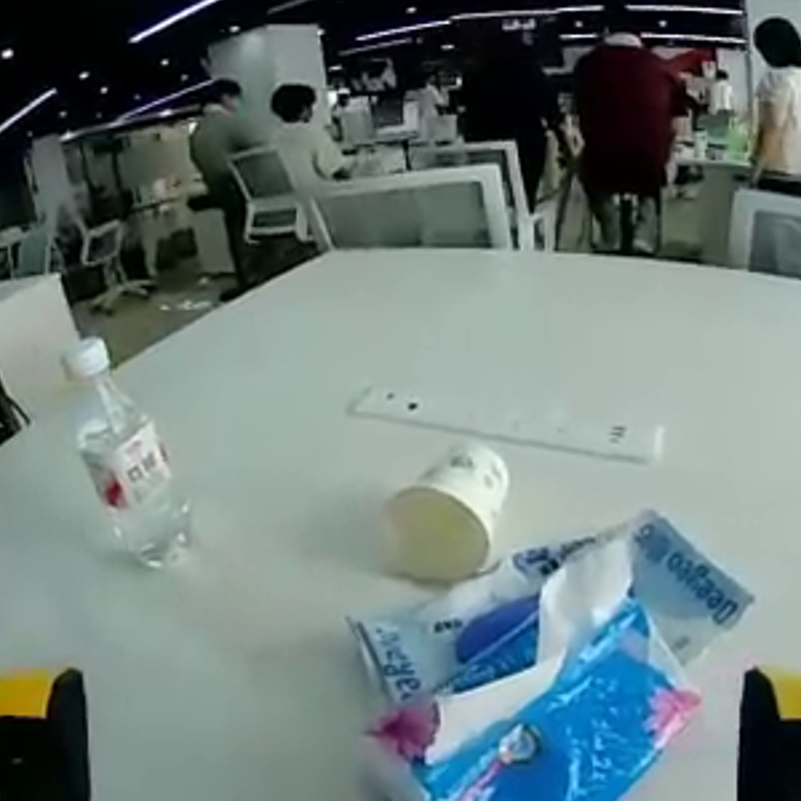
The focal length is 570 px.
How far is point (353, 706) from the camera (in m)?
0.292
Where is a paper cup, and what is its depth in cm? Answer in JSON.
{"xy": [444, 516], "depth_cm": 34.3}
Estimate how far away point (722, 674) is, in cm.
26.5
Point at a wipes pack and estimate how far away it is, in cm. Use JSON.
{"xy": [532, 690], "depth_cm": 18.9}
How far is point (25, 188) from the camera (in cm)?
436.6
